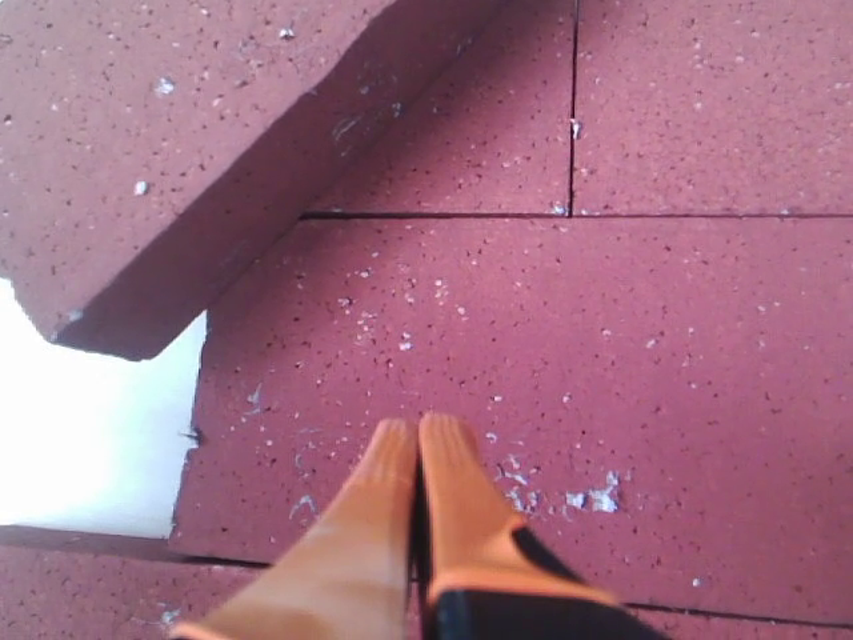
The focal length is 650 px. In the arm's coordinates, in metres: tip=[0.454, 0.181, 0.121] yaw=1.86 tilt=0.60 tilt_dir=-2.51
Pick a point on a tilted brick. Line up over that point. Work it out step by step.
Tilted brick: at (175, 120)
Going straight down, the gripper lands at: (483, 452)
Gap right in the image ≈ -0.090 m
Gap up in the image ≈ 0.100 m
Image right, in the arm's axes = (cos(yaw), sin(yaw)) = (cos(1.86), sin(1.86)) = (-0.285, 0.958)
Image up, in the arm's axes = (-sin(yaw), cos(yaw)) = (-0.958, -0.285)
Move = gap right × image right + gap up × image up = -0.090 × (-0.285, 0.958) + 0.100 × (-0.958, -0.285) = (-0.070, -0.115) m
New position = tip + move = (0.454, 0.181) + (-0.070, -0.115) = (0.384, 0.066) m
Distance to move = √((-0.070)² + (-0.115)²) = 0.135 m
Already lined up (within 0.02 m)? 0.135 ≥ 0.02, so no
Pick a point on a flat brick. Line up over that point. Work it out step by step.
Flat brick: at (560, 347)
Going straight down, the gripper lands at: (483, 452)
Gap right in the image ≈ 0.025 m
Gap up in the image ≈ 0.033 m
Image right, in the arm's axes = (cos(yaw), sin(yaw)) = (cos(1.86), sin(1.86)) = (-0.285, 0.958)
Image up, in the arm's axes = (-sin(yaw), cos(yaw)) = (-0.958, -0.285)
Move = gap right × image right + gap up × image up = 0.025 × (-0.285, 0.958) + 0.033 × (-0.958, -0.285) = (-0.039, 0.015) m
New position = tip + move = (0.454, 0.181) + (-0.039, 0.015) = (0.415, 0.196) m
Distance to move = √((-0.039)² + 0.015²) = 0.042 m
Already lined up (within 0.02 m)? 0.042 ≥ 0.02, so no
